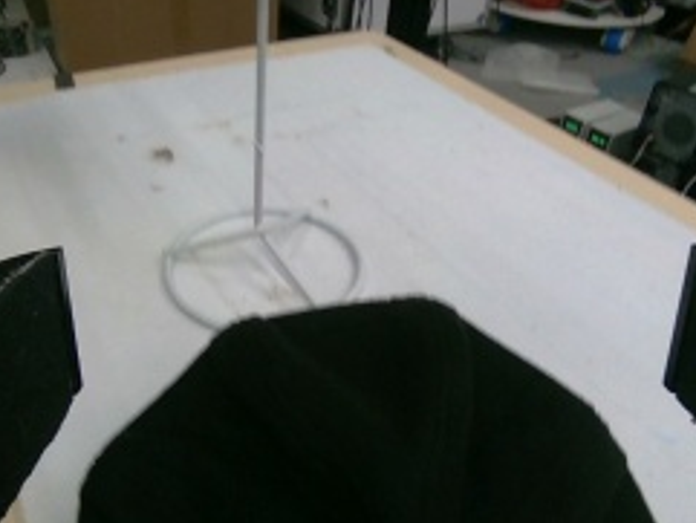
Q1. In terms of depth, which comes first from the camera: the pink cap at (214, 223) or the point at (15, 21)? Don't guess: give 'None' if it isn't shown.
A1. None

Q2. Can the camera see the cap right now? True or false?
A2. true

